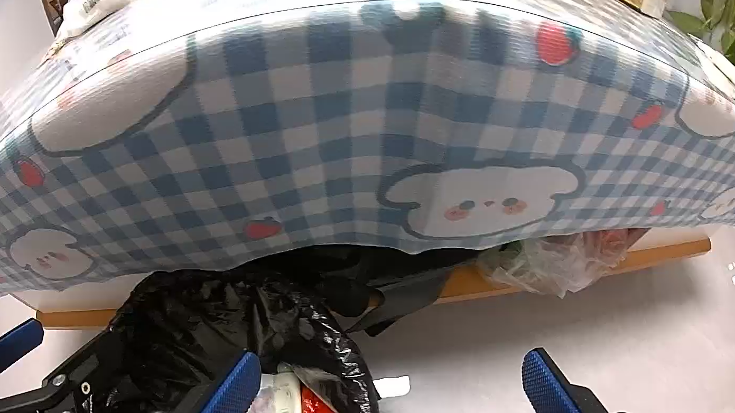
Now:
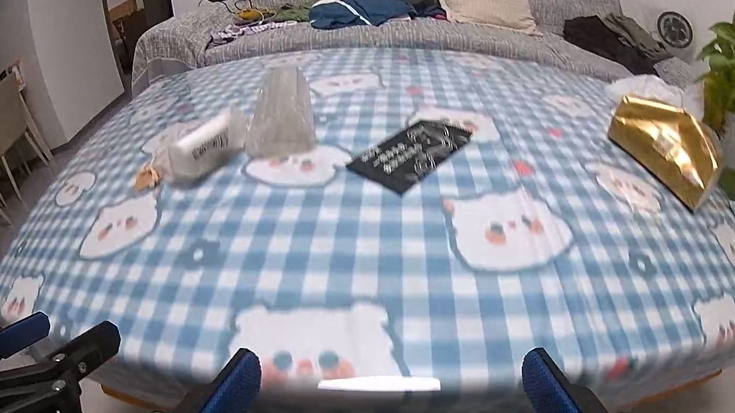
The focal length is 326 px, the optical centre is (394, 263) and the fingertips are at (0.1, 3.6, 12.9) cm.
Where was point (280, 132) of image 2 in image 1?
out of view
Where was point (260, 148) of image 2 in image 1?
out of view
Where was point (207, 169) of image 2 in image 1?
[99, 16]
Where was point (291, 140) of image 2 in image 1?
out of view
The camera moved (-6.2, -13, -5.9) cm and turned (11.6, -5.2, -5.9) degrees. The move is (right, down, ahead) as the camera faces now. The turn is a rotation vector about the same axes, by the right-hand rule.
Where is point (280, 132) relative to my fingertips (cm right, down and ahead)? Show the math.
Same point in image 1: out of view, so can't triangulate
Depth by eye: about 26.0 cm
Right of the camera: about -10.1 cm
Down from the camera: about -11.6 cm
From the fingertips = (right, down, depth) - fingertips = (-10.1, -11.6, 26.0) - (0.1, 3.6, 12.9) = (-10.2, -15.2, 13.1) cm
Would the fingertips close on that exact spot? no
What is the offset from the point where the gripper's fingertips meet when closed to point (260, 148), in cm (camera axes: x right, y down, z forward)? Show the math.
Same point in image 1: out of view, so can't triangulate
Depth by eye: about 26.8 cm
Right of the camera: about -12.3 cm
Down from the camera: about -10.5 cm
From the fingertips = (right, down, depth) - fingertips = (-12.3, -10.5, 26.8) - (0.1, 3.6, 12.9) = (-12.4, -14.1, 13.9) cm
Would the fingertips close on that exact spot? no
